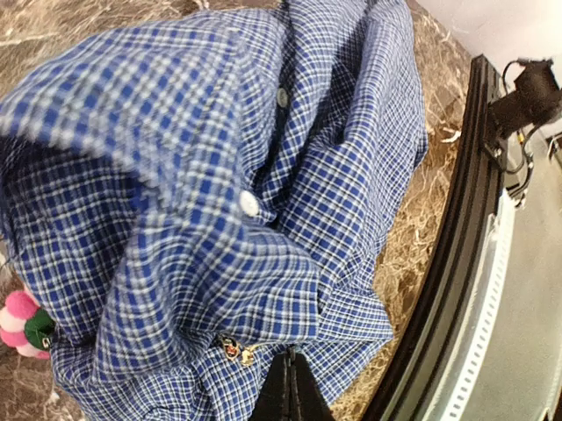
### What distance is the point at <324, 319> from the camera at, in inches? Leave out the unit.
7.6

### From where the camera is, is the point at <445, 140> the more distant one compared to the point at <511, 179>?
No.

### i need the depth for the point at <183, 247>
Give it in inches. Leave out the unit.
3.3

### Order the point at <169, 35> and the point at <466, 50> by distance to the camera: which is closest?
point at <169, 35>

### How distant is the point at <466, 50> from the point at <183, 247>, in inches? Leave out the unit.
25.5

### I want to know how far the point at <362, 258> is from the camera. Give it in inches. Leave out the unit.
7.9

